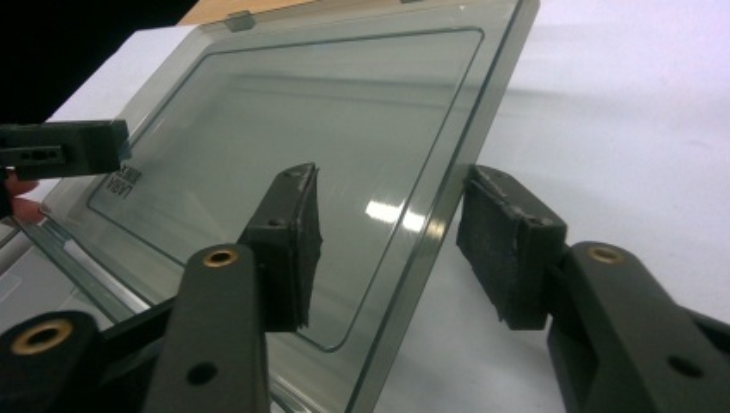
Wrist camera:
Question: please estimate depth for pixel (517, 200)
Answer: The depth is 8.1 centimeters.

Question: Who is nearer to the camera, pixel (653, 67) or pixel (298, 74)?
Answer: Pixel (653, 67), it seems.

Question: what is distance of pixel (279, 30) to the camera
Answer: I'd estimate 25.1 centimeters.

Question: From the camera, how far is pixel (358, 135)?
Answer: The depth is 16.2 centimeters.

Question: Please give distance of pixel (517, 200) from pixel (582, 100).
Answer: Estimated: 7.4 centimeters.

